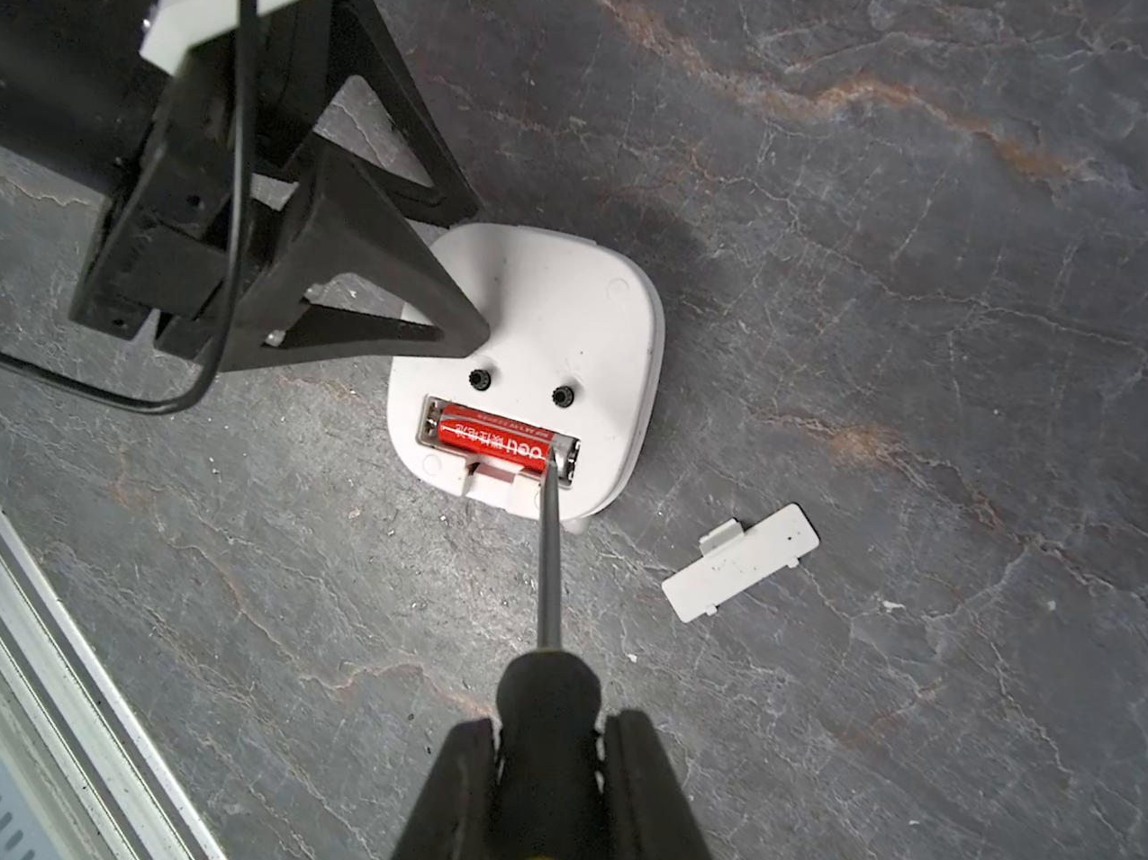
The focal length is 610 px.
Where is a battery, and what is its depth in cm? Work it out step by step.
Pixel: (461, 428)
Opposite edges: (422, 418), (576, 463)
Size in pixels = sqrt((576 - 422)^2 + (463 - 418)^2) = 160 px
Real size ≈ 5.8 cm
Depth = focal length * real size / size in pixels = 610 * 5.8 / 160 = 22.1 cm
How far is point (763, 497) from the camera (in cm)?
22.2
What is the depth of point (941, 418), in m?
0.206
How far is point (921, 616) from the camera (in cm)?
21.1
